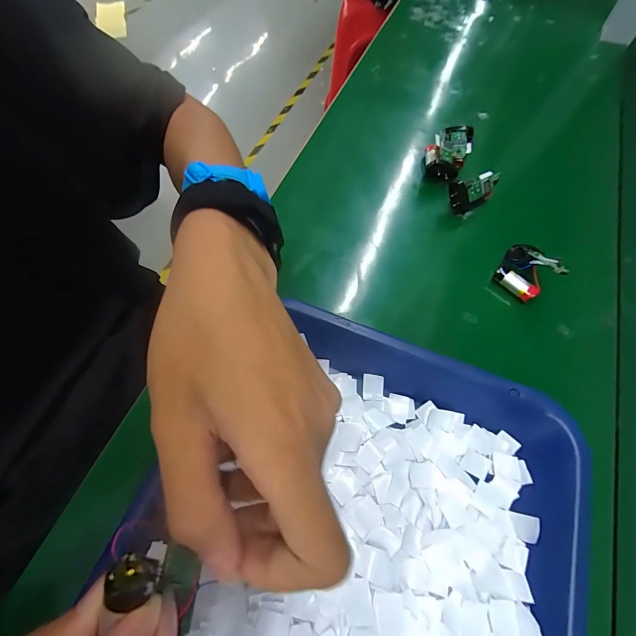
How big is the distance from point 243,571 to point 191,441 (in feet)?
0.164

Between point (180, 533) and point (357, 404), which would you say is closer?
point (180, 533)

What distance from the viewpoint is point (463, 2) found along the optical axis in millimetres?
563

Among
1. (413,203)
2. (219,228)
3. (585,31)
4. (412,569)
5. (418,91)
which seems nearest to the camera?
(219,228)

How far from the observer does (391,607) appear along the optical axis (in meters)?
0.189

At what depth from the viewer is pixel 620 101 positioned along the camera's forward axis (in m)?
0.527

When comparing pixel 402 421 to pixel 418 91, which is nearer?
pixel 402 421

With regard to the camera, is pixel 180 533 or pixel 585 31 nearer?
pixel 180 533

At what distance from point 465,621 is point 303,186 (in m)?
0.369

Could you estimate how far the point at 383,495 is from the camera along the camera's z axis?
0.740 ft

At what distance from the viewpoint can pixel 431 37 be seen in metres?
0.515

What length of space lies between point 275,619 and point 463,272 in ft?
2.818

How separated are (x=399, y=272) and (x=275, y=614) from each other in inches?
35.05

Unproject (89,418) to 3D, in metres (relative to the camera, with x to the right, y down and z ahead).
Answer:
(-0.202, 0.088, 0.295)

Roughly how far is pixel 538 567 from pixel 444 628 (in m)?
0.068

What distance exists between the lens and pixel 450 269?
0.905m

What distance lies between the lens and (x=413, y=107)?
0.428m

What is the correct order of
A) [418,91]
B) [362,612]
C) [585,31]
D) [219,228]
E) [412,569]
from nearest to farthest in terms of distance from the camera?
[219,228], [362,612], [412,569], [418,91], [585,31]

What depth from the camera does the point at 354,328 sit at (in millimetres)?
253

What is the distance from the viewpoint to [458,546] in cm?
21.6

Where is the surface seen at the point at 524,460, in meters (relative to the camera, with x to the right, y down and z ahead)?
(0.143, 0.099, 0.242)

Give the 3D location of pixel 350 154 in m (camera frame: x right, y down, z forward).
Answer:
(0.037, -0.191, 0.391)

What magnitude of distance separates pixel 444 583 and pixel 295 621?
89 mm
